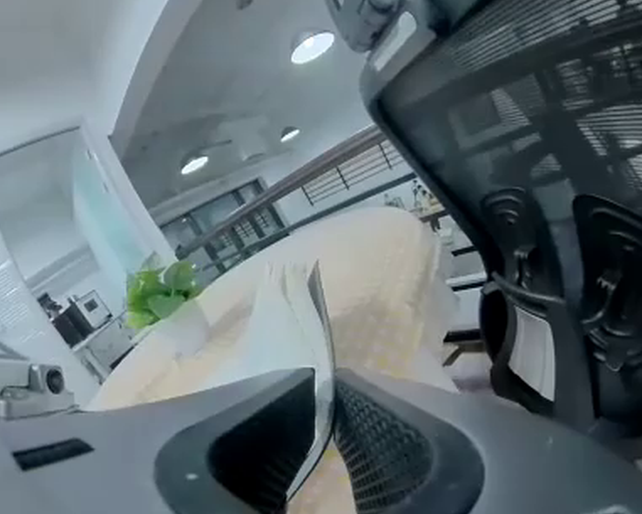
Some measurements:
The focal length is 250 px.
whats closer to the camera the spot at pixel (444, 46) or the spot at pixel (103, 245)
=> the spot at pixel (444, 46)
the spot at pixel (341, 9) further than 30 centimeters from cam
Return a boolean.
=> false
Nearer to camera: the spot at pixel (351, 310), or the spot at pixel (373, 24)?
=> the spot at pixel (373, 24)
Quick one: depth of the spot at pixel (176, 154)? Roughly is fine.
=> around 405 centimeters
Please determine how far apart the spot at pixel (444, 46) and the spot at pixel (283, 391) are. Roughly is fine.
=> around 26 centimeters
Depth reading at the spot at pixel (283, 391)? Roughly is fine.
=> around 9 centimeters
